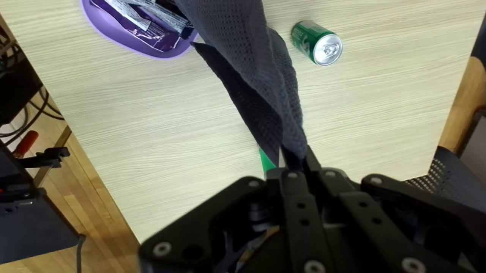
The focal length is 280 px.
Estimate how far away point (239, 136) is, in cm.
65.5
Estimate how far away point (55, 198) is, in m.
1.590
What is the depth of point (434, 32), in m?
0.608
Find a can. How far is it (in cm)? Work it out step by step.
Pixel: (315, 42)
Edges: (305, 54), (326, 29)
Size in pixels = √((326 − 305)² + (54 − 29)²) = 33 px
Actual size ≈ 5.2 cm
Distance = focal length × actual size ÷ size in pixels = 280 × 5.2 ÷ 33 = 44.1 cm
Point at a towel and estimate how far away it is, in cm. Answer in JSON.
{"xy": [246, 45], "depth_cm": 16.9}
